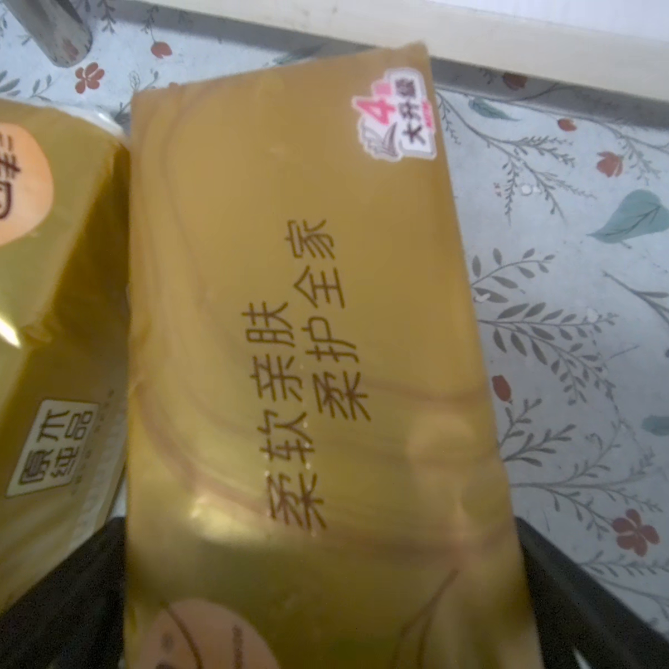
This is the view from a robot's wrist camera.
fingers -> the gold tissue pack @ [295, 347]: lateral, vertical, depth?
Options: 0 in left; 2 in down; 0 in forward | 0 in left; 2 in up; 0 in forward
0 in left; 2 in up; 0 in forward
